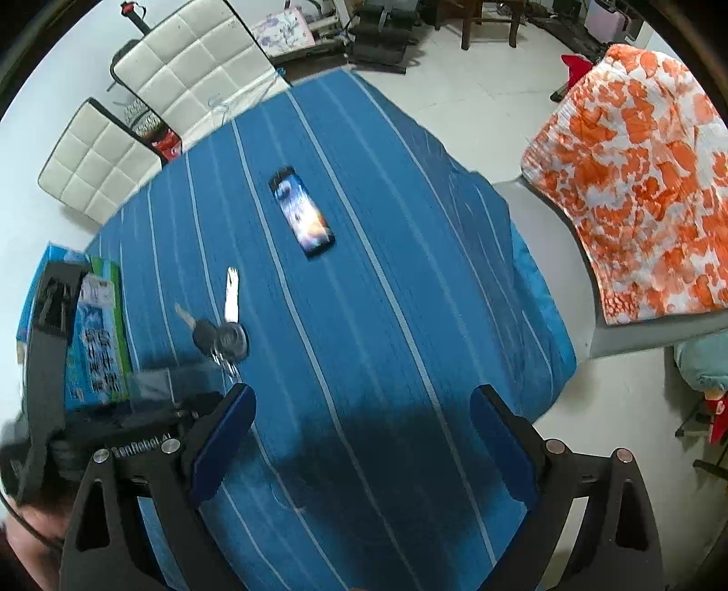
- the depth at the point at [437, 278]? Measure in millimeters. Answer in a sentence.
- The estimated depth of the point at [437, 278] from the camera is 176 mm.
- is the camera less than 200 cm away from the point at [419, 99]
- Yes
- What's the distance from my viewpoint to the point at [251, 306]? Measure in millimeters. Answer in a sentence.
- Measured from the camera, the point at [251, 306] is 201 mm away.
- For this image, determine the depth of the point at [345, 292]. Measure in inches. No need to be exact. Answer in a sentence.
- The point at [345, 292] appears at a camera distance of 7 in.
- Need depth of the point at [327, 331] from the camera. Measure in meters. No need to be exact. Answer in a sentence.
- The distance from the camera to the point at [327, 331] is 0.19 m.
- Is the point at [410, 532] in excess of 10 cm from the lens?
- Yes
